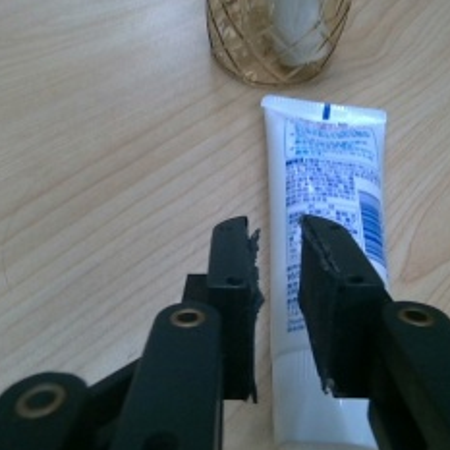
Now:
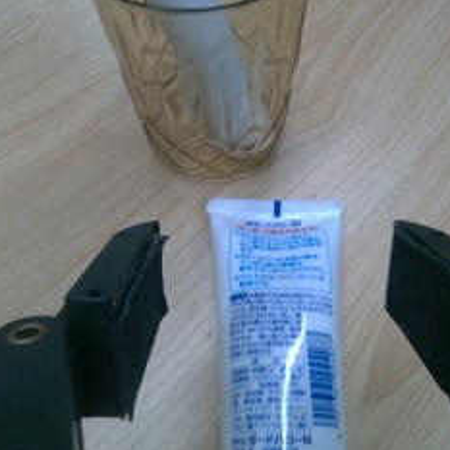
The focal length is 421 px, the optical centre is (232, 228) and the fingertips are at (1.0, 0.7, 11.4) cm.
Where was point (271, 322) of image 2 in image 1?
[326, 179]
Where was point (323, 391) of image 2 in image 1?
[374, 236]
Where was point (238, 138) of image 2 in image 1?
[300, 36]
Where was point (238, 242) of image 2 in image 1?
[292, 126]
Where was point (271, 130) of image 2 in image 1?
[328, 39]
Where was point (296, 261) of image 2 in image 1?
[346, 144]
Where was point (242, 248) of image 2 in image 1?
[296, 130]
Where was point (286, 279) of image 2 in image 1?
[339, 154]
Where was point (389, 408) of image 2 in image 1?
[423, 288]
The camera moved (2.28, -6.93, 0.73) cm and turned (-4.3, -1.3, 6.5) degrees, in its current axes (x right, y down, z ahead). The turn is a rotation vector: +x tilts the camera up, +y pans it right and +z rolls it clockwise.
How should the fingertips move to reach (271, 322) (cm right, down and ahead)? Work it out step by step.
In image 1: (326, 179)
Lens distortion: small
Corrected for the turn = (326, 179) rotated by (4.3, 1.3, -6.5) degrees = (329, 135)
Disparity in y = 135 - 322 = -187 px
Pixels from centre = 135 - 228 = -93 px
Depth = (focal length * move down - pixels from centre * move ahead) / disparity = (421 * (-6.93) - (-93) * 0.73) / (-187) = (-2917.53 - (-67.89)) / (-187) = -2849.64 / (-187) = 15.2 cm
Right of the camera = (x - centre x) * depth / focal length = (271 - 232) * 15.2 / 421 = 1.4 cm
Down from the camera = (y - centre y) * depth / focal length = (322 - 228) * 15.2 / 421 = 3.4 cm
Offset = (right, down, depth) - fingertips = (1.4, 3.4, 15.2) - (1.0, 0.7, 11.4) = (0.4, 2.7, 3.8) cm
Between the fingers? no
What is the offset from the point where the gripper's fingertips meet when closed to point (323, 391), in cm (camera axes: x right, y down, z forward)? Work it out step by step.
In image 1: (374, 236)
Lens distortion: small
Corrected for the turn = (374, 236) rotated by (4.3, 1.3, -6.5) degrees = (383, 188)
Disparity in y = 188 - 391 = -203 px
Pixels from centre = 188 - 228 = -40 px
Depth = (focal length * move down - pixels from centre * move ahead) / disparity = (421 * (-6.93) - (-40) * 0.73) / (-203) = (-2917.53 - (-29.2)) / (-203) = -2888.33 / (-203) = 14.2 cm
Right of the camera = (x - centre x) * depth / focal length = (323 - 232) * 14.2 / 421 = 3.1 cm
Down from the camera = (y - centre y) * depth / focal length = (391 - 228) * 14.2 / 421 = 5.5 cm
Offset = (right, down, depth) - fingertips = (3.1, 5.5, 14.2) - (1.0, 0.7, 11.4) = (2.1, 4.8, 2.8) cm
Between the fingers? no
